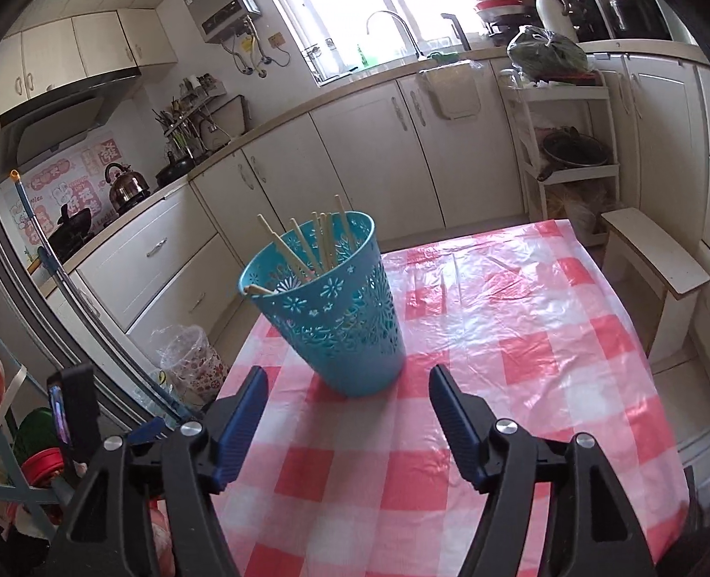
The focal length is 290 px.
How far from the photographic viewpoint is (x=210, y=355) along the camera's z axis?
3.073 feet

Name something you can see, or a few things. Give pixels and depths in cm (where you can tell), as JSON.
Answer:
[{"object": "teal perforated basket", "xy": [332, 307], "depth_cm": 21.4}, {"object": "wooden stool", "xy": [650, 261]}, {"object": "red-and-white checked tablecloth", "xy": [514, 340], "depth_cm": 26.8}]

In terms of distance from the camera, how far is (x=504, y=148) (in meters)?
0.93

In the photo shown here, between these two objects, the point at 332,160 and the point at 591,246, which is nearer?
the point at 591,246

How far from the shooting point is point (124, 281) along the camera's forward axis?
89.6cm

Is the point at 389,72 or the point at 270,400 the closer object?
the point at 270,400

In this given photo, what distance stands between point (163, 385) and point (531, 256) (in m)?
1.06

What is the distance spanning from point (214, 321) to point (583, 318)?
57.74 inches

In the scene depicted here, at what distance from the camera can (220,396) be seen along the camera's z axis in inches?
14.15

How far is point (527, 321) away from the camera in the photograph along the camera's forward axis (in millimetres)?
278

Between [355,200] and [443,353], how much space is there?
1.04 m

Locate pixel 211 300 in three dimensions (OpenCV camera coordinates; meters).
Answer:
(-0.729, 0.054, 1.346)

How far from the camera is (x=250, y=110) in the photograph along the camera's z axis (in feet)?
4.86

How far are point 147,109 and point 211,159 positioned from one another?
3.309 ft

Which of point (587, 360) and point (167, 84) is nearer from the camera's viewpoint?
point (587, 360)

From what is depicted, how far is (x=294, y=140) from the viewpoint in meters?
1.09

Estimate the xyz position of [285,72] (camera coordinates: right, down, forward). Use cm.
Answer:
(-39.9, -127.6, 131.5)

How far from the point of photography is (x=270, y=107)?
4.803 ft
